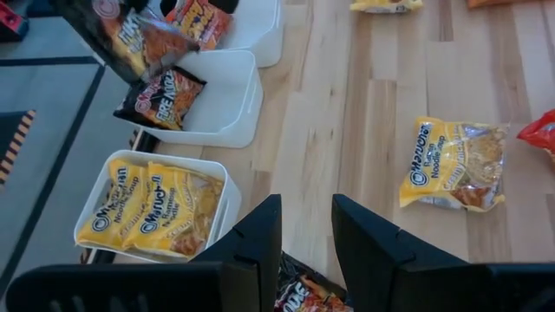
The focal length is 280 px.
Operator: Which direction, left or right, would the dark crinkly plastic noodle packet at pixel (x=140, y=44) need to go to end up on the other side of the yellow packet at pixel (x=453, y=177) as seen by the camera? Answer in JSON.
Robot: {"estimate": "right"}
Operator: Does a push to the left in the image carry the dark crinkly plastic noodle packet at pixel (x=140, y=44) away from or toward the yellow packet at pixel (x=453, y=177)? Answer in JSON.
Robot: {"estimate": "away from"}
